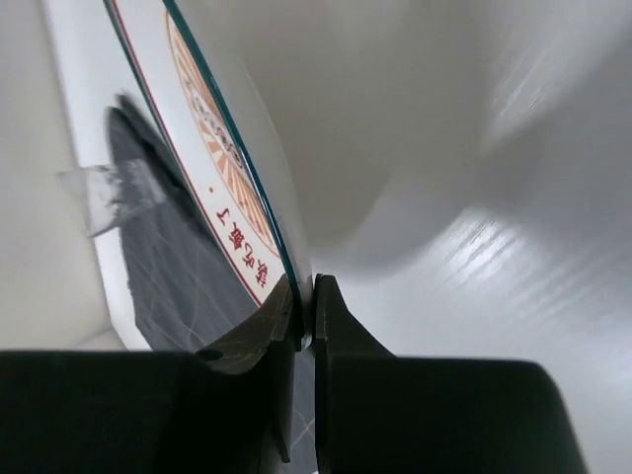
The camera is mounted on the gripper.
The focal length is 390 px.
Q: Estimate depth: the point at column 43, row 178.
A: 56.7cm
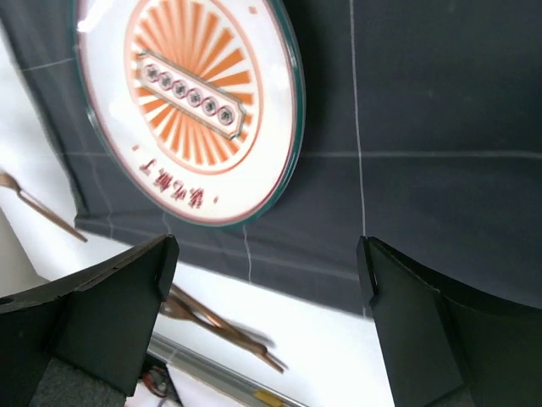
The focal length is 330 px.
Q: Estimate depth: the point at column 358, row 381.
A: 27.9cm
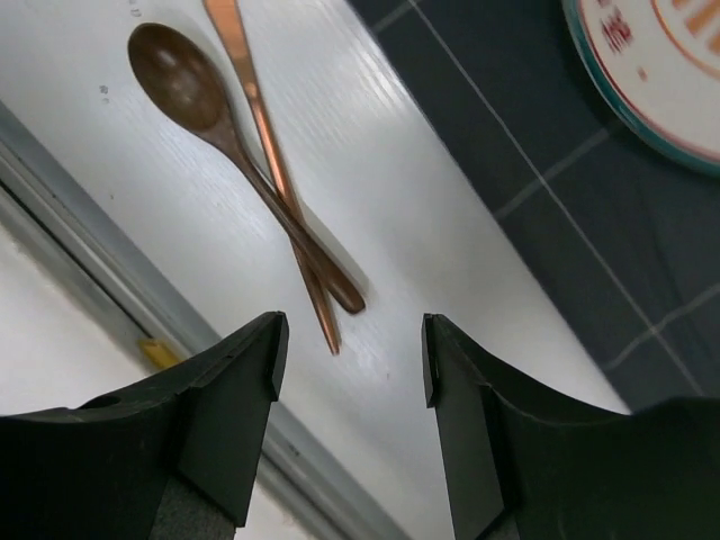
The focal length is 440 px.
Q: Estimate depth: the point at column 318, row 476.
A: 27.0cm
